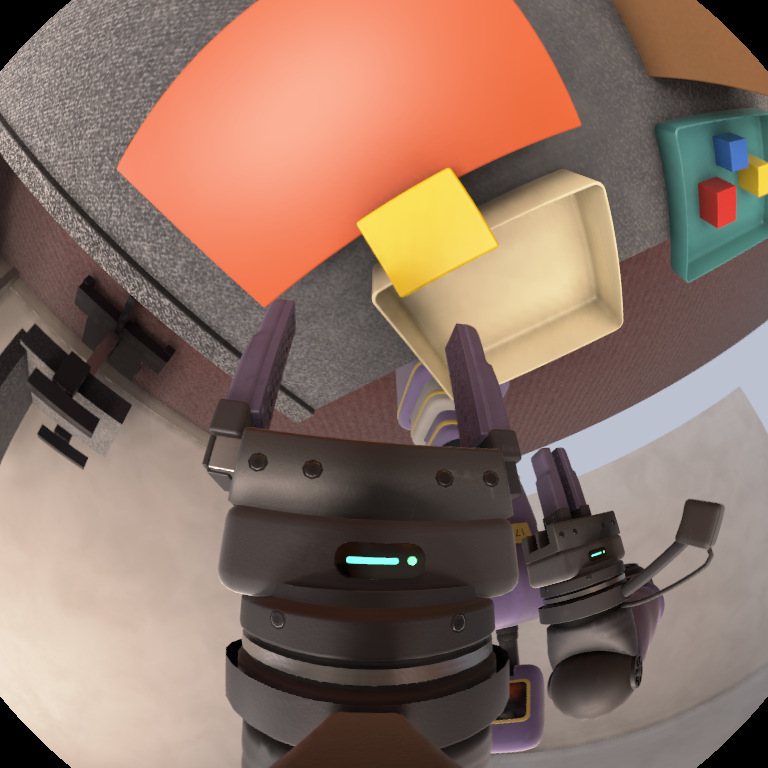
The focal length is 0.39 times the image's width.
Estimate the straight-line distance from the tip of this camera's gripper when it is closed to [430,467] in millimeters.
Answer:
75

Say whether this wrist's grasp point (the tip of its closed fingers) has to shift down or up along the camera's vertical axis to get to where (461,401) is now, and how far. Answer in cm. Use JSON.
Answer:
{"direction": "down", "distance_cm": 3.2}

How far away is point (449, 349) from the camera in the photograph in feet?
0.428

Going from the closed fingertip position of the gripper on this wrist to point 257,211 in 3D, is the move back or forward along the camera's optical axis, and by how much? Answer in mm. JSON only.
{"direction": "forward", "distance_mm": 24}

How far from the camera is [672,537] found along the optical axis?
154.1 centimetres

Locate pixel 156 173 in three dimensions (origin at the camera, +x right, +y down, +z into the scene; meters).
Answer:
(-0.146, -0.135, 0.117)

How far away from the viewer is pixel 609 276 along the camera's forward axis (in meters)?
0.227

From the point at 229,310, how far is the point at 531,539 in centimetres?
36.7

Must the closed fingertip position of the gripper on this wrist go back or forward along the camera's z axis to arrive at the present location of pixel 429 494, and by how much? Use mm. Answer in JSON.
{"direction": "back", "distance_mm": 62}

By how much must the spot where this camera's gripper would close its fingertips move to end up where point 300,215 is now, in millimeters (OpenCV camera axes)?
(-47, -77, 29)

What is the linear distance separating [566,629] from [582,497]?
10.1 centimetres

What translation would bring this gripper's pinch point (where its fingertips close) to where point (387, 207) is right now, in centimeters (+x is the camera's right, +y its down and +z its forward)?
(0.6, -6.7, 1.0)

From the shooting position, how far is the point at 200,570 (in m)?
1.313

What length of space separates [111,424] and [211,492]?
1072 mm

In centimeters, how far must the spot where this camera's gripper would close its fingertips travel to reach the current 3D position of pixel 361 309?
19.4

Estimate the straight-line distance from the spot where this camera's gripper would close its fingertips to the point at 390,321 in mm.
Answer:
129

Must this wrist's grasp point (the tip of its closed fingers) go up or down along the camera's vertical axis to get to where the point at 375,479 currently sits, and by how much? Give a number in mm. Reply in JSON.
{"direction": "down", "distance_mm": 48}

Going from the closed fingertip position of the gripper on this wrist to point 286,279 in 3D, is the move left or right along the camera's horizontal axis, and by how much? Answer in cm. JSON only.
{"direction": "left", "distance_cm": 6.3}

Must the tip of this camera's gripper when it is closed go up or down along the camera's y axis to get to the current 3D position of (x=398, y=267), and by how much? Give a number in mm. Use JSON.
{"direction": "up", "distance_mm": 35}

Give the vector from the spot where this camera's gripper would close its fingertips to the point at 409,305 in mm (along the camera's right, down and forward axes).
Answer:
(31, -57, 178)
